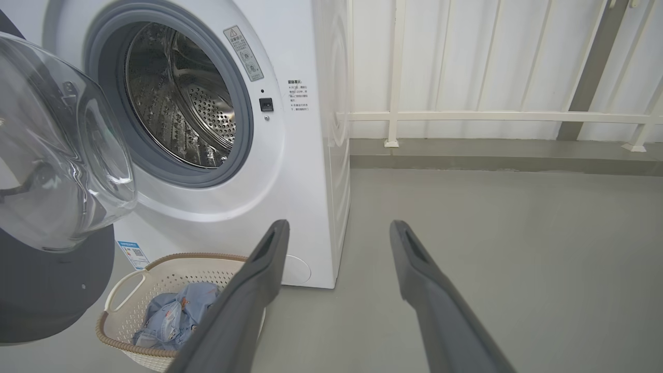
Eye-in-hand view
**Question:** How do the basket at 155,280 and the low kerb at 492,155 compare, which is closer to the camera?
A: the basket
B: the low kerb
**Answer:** A

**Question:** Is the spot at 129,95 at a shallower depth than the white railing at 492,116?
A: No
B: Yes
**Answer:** B

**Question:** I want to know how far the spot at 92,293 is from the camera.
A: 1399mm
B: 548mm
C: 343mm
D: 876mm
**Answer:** C

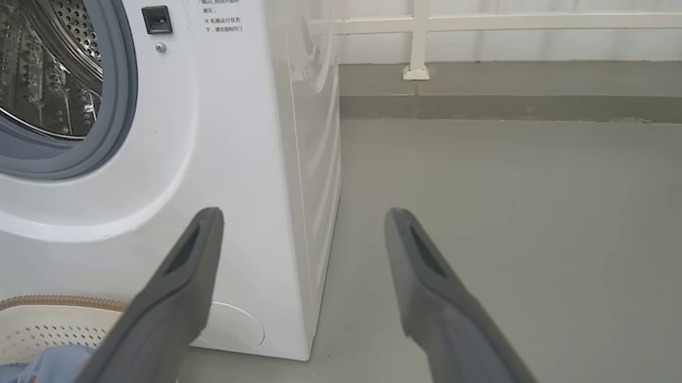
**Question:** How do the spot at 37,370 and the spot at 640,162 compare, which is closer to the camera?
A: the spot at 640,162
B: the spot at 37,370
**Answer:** B

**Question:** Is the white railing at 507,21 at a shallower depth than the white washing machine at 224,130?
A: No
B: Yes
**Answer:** A

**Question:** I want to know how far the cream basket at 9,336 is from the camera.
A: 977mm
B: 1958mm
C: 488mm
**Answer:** C

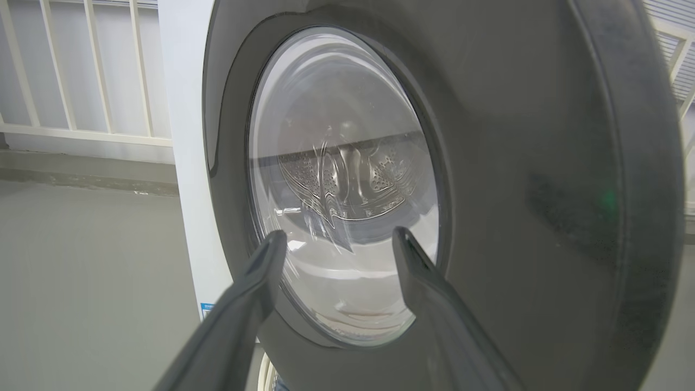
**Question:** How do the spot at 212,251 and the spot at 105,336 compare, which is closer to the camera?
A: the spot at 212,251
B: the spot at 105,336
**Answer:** A

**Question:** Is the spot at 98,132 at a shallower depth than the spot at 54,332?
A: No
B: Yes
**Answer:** A

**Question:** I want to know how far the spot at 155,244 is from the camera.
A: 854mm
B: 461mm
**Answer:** A

